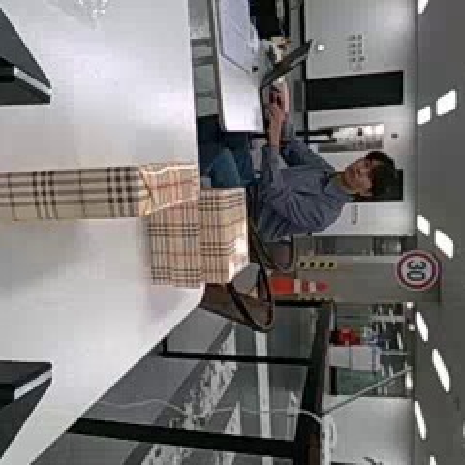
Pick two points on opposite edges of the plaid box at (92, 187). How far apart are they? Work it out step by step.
True size ~ 2.9 cm
Edges: (91, 169), (94, 218)
Size in the image = sqrt((94 - 91)**2 + (218 - 169)**2) = 49 px
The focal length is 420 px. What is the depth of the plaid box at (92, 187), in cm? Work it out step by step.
Depth = focal length * true size / size in the image = 420 * 2.9 / 49 = 24.9 cm
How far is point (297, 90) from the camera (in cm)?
1018.2
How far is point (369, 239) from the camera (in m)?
10.42
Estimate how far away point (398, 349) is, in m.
10.60
